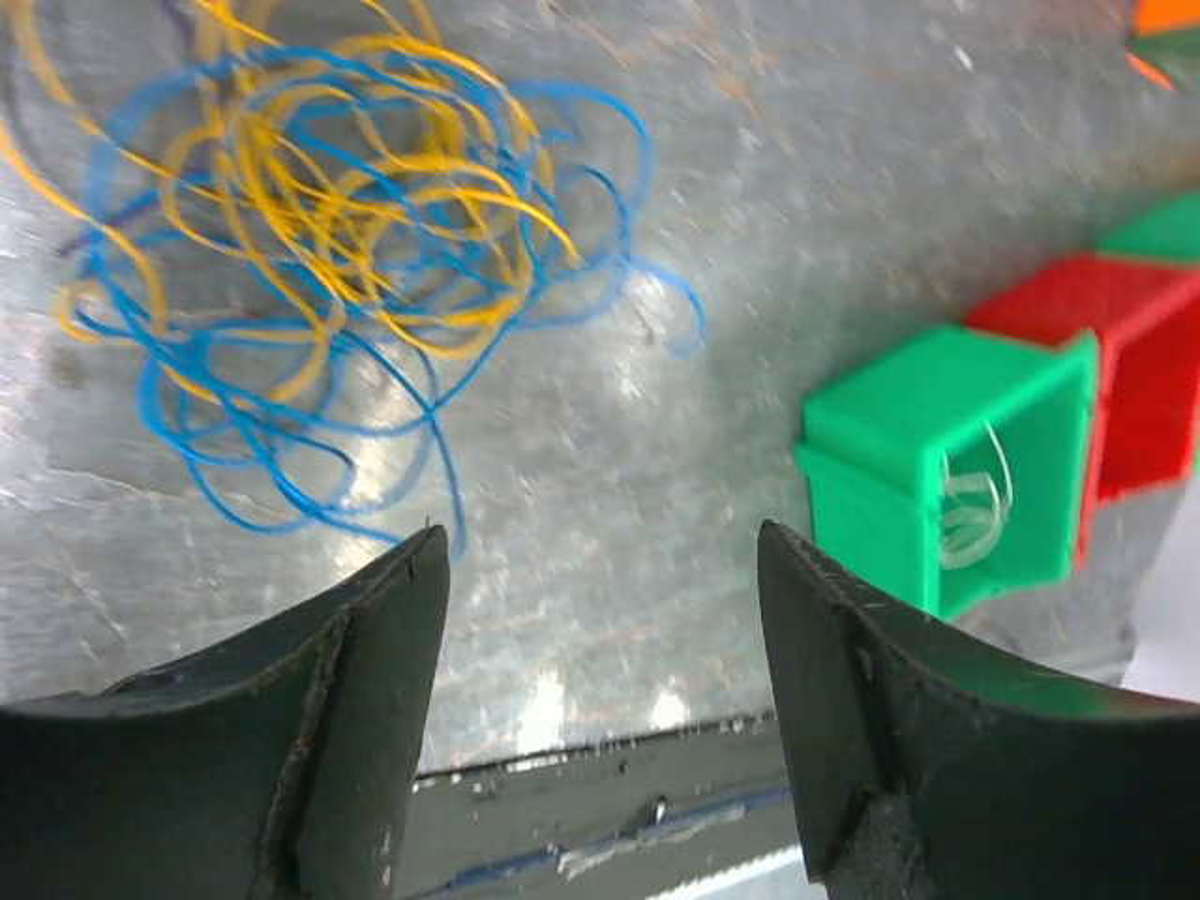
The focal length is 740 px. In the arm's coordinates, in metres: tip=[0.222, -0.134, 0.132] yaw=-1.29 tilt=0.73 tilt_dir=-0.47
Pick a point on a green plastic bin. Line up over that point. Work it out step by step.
Green plastic bin: at (914, 411)
Spot straight below the gripper: (409, 399)
Offset right in the image: about 0.198 m
Offset up in the image: about -0.024 m
Image right, in the arm's axes = (cos(yaw), sin(yaw)) = (cos(-1.29), sin(-1.29)) = (0.277, -0.961)
Image up, in the arm's axes = (-sin(yaw), cos(yaw)) = (0.961, 0.277)
Move = offset right * image right + offset up * image up = 0.198 * (0.277, -0.961) + (-0.024) * (0.961, 0.277) = (0.032, -0.197) m
Target = tip + move = (0.222, -0.134) + (0.032, -0.197) = (0.254, -0.331) m
Length of the move = sqrt(0.032^2 + (-0.197)^2) = 0.200 m
Lined up before the move (within 0.02 m)? 0.200 >= 0.02, so no
